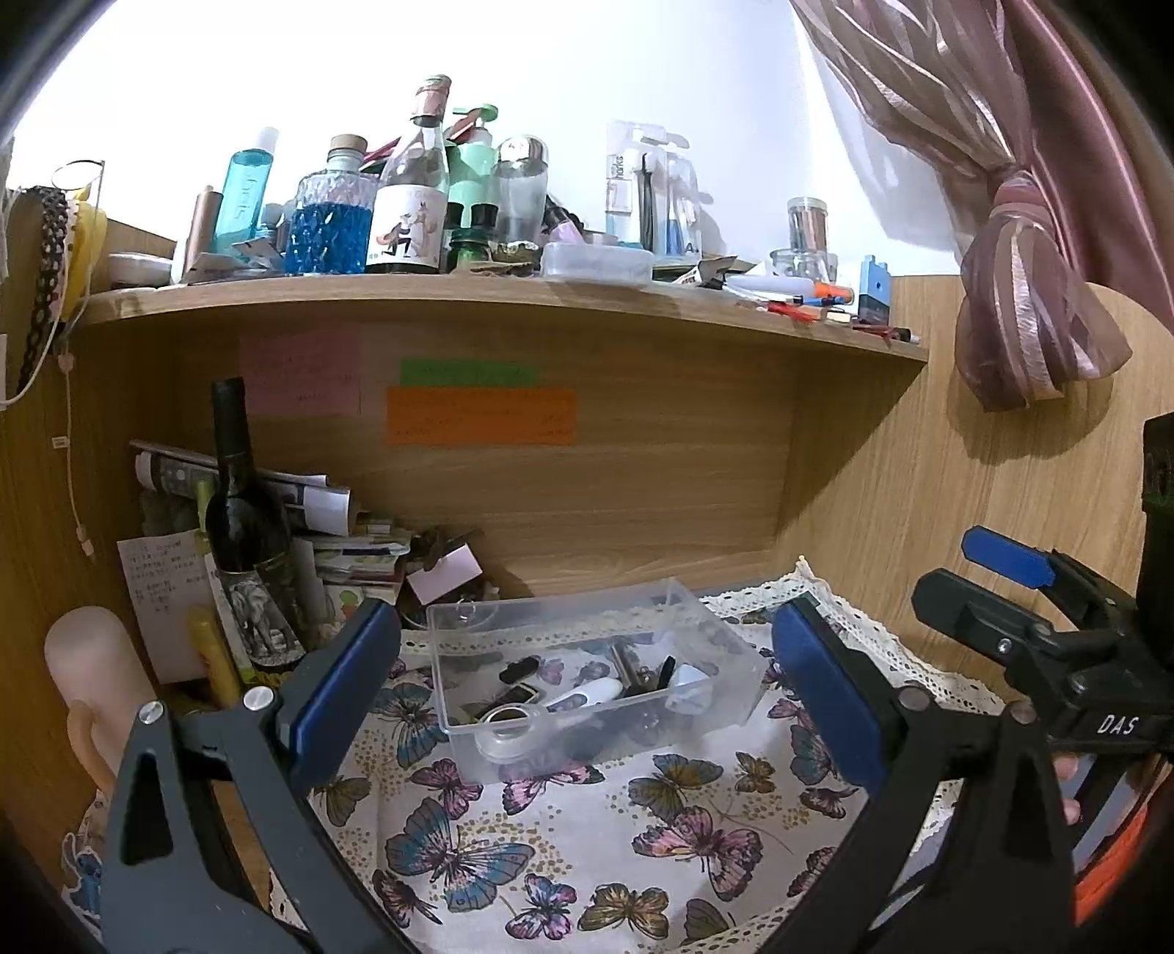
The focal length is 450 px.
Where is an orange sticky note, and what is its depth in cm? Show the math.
Location: (422, 415)
Endpoints: (387, 416), (576, 416)
Size in pixels = 576 - 387 = 189 px
Physical size ≈ 20.7 cm
Depth = focal length × physical size / size in pixels = 450 × 20.7 / 189 = 49.3 cm
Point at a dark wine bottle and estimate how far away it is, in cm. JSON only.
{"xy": [250, 541], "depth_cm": 25.5}
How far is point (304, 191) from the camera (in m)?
0.21
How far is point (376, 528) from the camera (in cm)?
41.6
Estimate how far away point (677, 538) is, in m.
0.59
